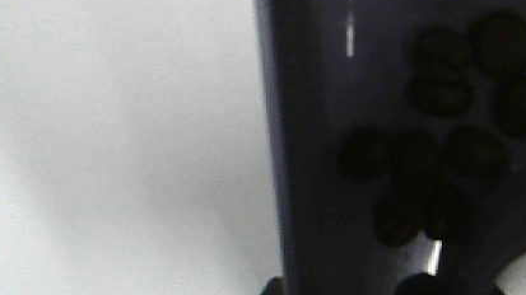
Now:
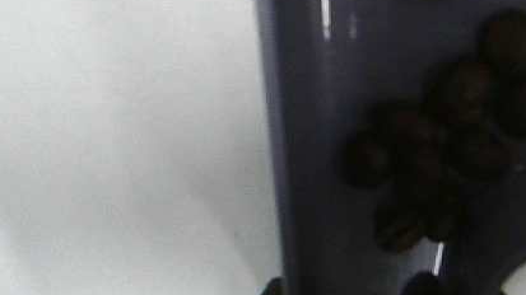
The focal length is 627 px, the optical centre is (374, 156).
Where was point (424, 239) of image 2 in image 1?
moved
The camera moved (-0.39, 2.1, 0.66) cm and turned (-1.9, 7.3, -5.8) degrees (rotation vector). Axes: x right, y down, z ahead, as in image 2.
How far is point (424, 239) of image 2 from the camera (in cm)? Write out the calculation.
Same point in image 1: it moved, so can't triangulate
Depth ≈ 12.4 cm
